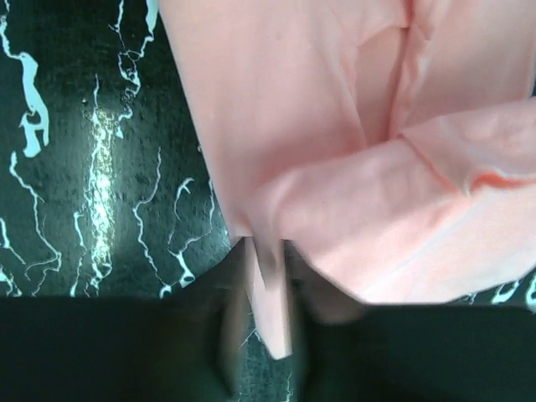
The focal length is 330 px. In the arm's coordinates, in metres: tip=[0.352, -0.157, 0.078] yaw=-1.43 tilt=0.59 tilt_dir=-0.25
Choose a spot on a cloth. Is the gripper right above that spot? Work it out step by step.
Cloth: pixel (365, 127)
Spot straight below the gripper: (249, 217)
Gap right in the picture ≈ 0.076 m
Gap up in the picture ≈ 0.047 m
Picture right, in the arm's axes = (cos(yaw), sin(yaw)) = (cos(-1.43), sin(-1.43)) = (0.140, -0.990)
Picture up, in the arm's axes = (-sin(yaw), cos(yaw)) = (0.990, 0.140)
Move = gap right × picture right + gap up × picture up = 0.076 × (0.140, -0.990) + 0.047 × (0.990, 0.140) = (0.057, -0.069) m
Goal = tip + move = (0.352, -0.157) + (0.057, -0.069) = (0.409, -0.226) m
Length of the move = √(0.057² + (-0.069)²) = 0.089 m
Lined up (within 0.02 m)? 0.089 ≥ 0.02, so no
